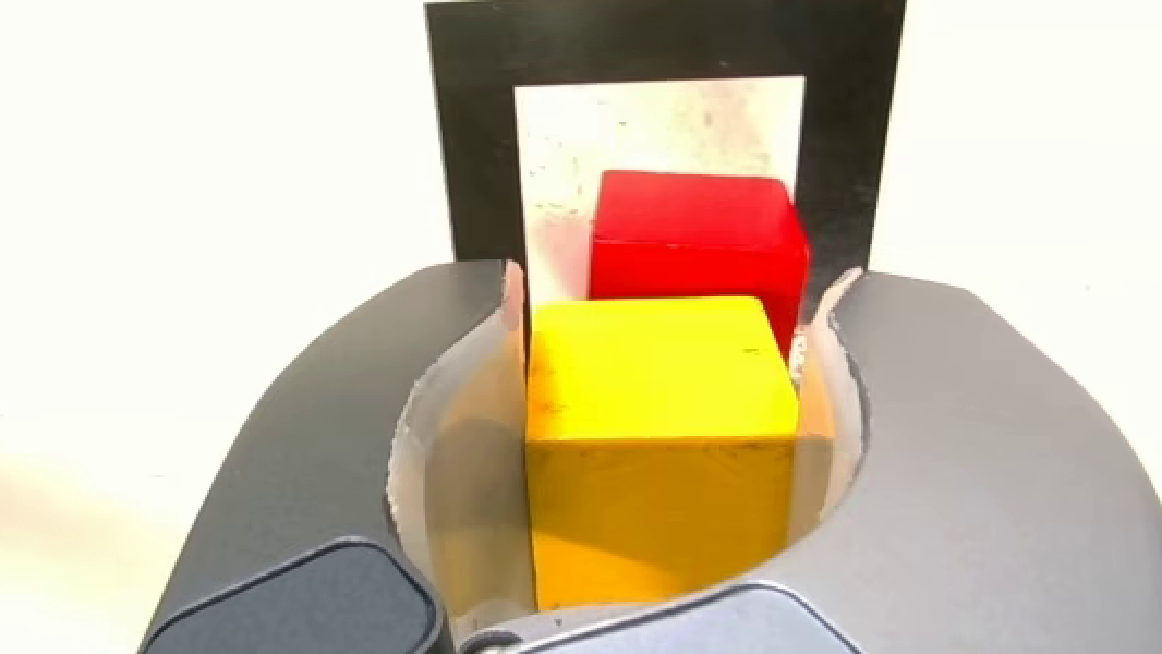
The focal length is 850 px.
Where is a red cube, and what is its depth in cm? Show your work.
Location: (698, 243)
Edges: (591, 231), (805, 274)
Size in pixels = sqrt((805 - 591)^2 + (274 - 231)^2) = 218 px
Real size ≈ 3.9 cm
Distance from the camera = focal length * real size / size in pixels = 850 * 3.9 / 218 = 15.2 cm
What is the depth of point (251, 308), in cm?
21.9
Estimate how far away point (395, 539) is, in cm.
7.5
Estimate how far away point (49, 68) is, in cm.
19.4
